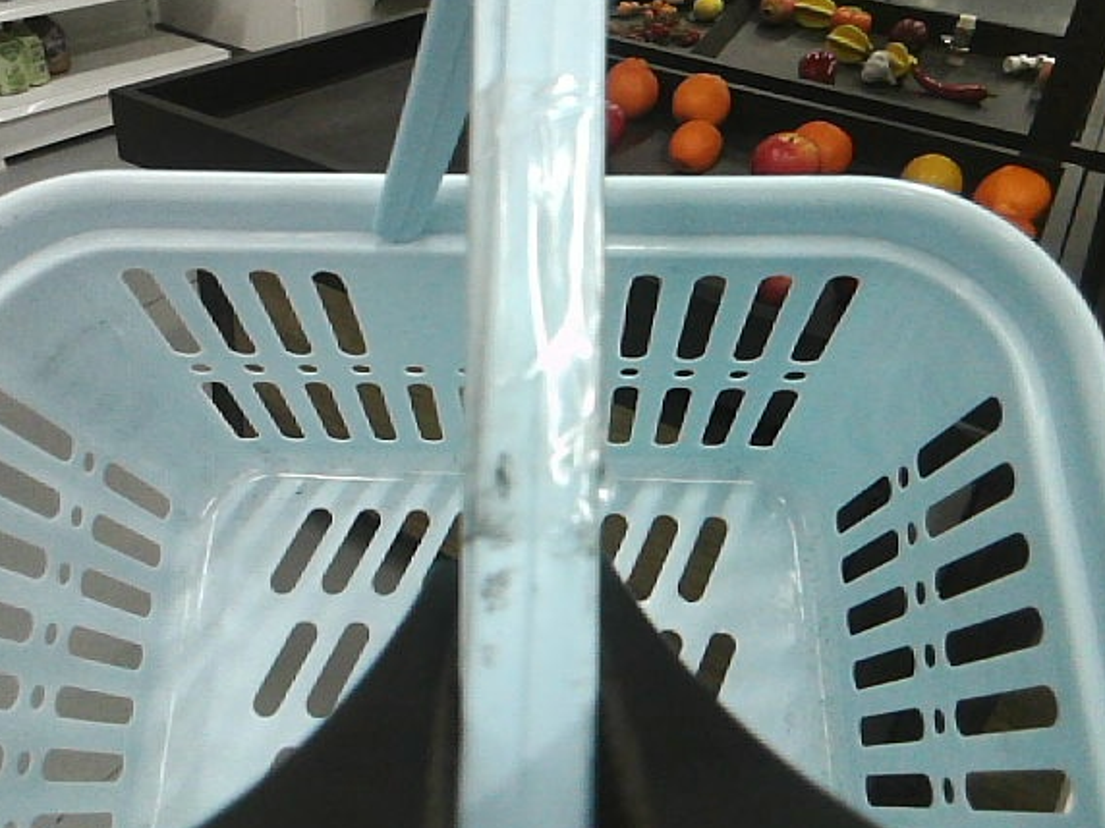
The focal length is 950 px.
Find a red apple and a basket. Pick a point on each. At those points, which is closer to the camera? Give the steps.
Red apple: at (787, 153), depth ≈ 132.1 cm
Basket: at (794, 201), depth ≈ 22.4 cm
Comparison: 22.4 < 132.1
Closer: basket
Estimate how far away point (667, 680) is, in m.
0.087
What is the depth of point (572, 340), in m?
0.102
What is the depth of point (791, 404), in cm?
31.5
